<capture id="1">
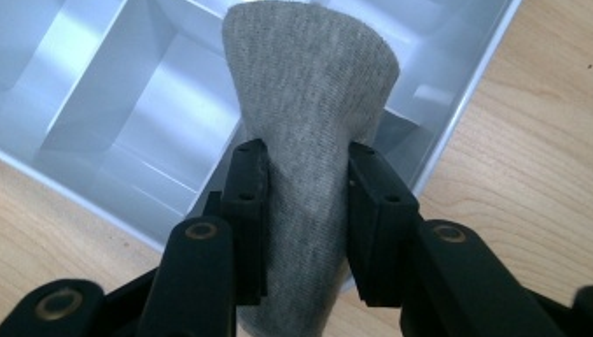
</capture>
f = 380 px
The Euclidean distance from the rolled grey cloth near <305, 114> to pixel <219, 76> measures 0.115 meters.
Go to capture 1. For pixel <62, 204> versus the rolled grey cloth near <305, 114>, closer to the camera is the rolled grey cloth near <305, 114>.
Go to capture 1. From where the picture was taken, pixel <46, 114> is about 0.184 meters away.
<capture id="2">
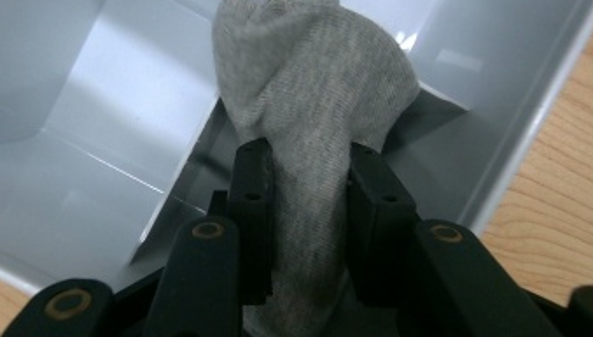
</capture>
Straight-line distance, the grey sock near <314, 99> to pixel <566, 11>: 0.057 meters.
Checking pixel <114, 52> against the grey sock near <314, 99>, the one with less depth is the grey sock near <314, 99>.
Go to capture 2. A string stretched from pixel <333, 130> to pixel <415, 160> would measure 0.024 meters.
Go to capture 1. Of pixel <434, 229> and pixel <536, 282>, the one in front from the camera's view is pixel <434, 229>.
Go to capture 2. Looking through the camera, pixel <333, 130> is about 0.091 meters away.
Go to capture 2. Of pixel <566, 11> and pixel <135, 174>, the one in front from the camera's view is pixel <566, 11>.
